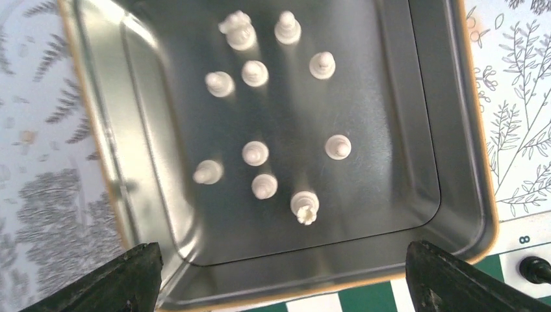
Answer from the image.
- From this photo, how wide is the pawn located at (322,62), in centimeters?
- About 1.6 cm, judging by the image.
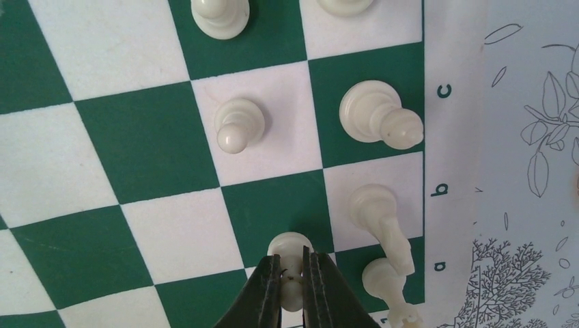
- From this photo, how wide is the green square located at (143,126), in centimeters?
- About 3.6 cm, judging by the image.
